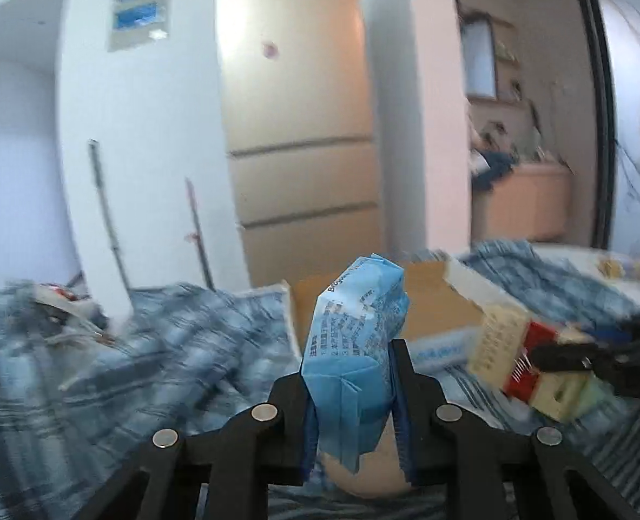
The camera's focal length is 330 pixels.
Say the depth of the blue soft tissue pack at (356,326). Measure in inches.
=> 4.1 inches.
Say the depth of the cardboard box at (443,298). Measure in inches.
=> 17.0 inches.
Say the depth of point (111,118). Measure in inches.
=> 51.4 inches.
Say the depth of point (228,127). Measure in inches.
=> 40.3 inches.
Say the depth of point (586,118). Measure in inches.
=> 55.7 inches.
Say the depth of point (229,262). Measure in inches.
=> 65.8 inches.
